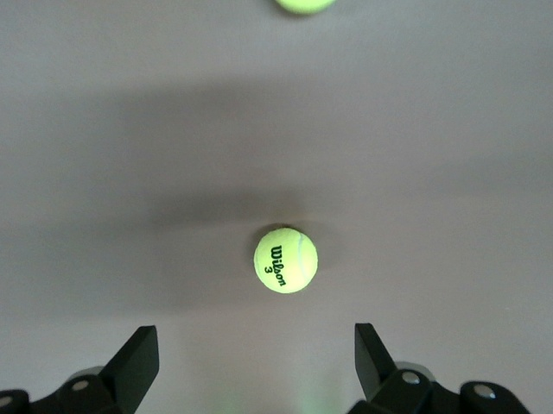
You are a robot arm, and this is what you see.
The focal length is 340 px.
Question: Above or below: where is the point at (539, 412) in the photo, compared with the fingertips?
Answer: Below

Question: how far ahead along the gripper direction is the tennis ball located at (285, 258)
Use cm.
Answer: Around 16.2 cm

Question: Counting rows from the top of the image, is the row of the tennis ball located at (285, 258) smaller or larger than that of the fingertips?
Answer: Smaller

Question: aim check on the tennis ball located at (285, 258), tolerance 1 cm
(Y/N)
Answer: N

